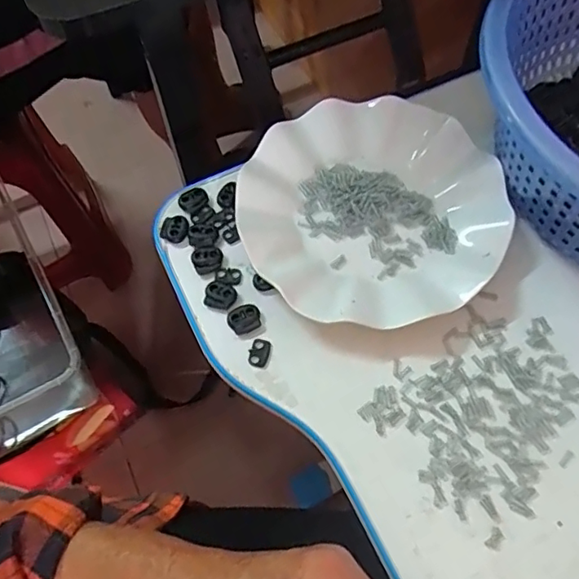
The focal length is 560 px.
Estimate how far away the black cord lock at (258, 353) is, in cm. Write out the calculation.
Edges: (263, 339), (255, 367)
Actual size ≈ 1.9 cm
Size in pixels = √((263 - 255)² + (367 - 339)²) = 29 px
Depth = focal length · actual size / size in pixels = 560 · 1.9 / 29 = 36.7 cm
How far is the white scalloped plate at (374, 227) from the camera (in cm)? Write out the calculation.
Edges: (234, 213), (515, 213)
Actual size ≈ 19.9 cm
Size in pixels = 515 - 234 = 281 px
Depth = focal length · actual size / size in pixels = 560 · 19.9 / 281 = 39.7 cm
